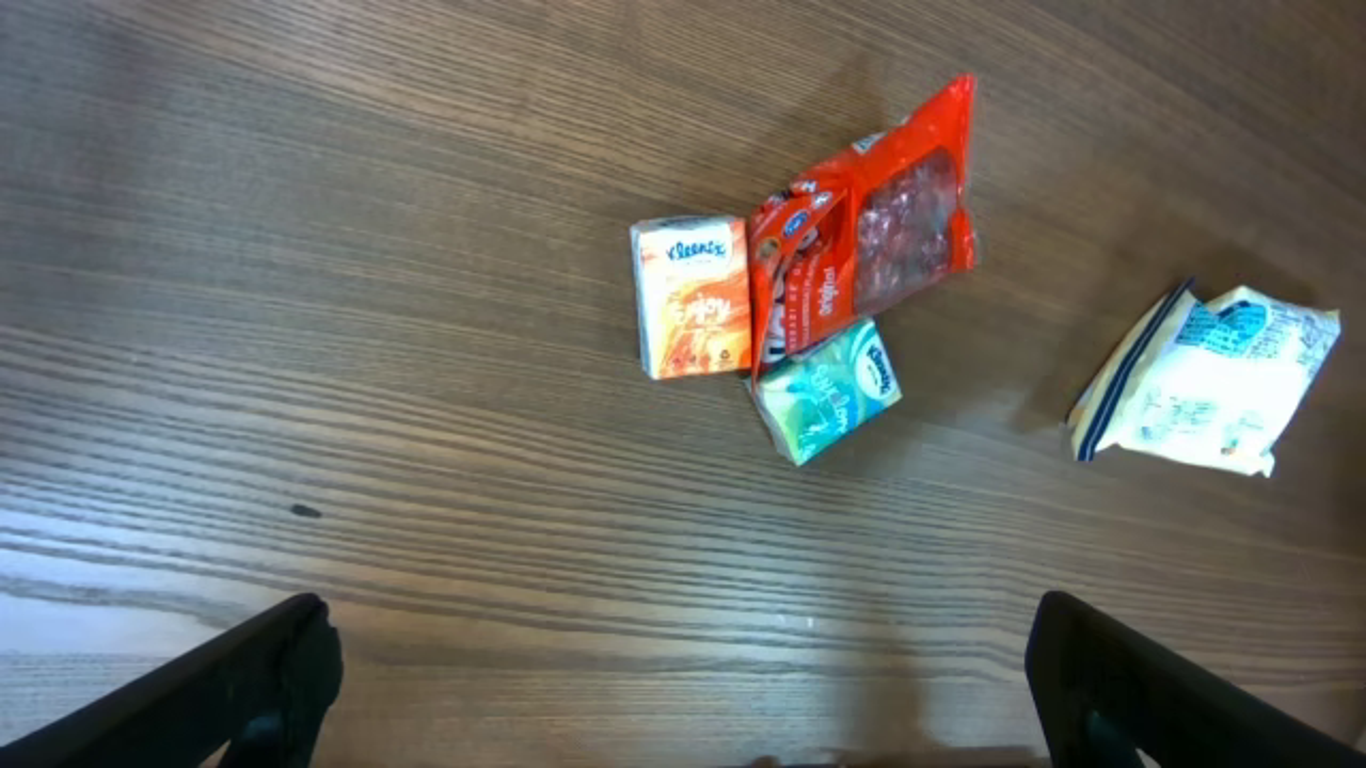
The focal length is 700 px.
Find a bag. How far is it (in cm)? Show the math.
Position in the image: (1206, 380)
Opposite edges: (1100, 367), (1309, 386)
Size in the image = sqrt((1309 - 1100)**2 + (386 - 367)**2) = 210 px
True size ~ 14.0 cm
Depth = focal length * true size / size in the image = 700 * 14.0 / 210 = 46.7 cm
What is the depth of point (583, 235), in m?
0.330
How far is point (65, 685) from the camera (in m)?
0.319
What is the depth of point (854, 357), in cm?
36.1
